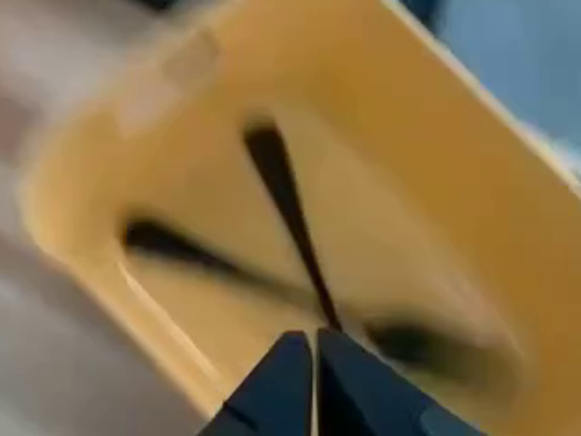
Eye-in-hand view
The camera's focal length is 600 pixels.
### I want to know how far pixel 6,407 is from the yellow bin located at 394,160. (in mm)
187 mm.

### If you stretched a string from pixel 280,298 straight to pixel 558,238, how long would it be in mm?
108 mm.

### I'd like the distance from the camera to the yellow bin located at 394,160. (in mm)
252 mm.

### what depth is pixel 280,298 at
(in mm)
251 mm.

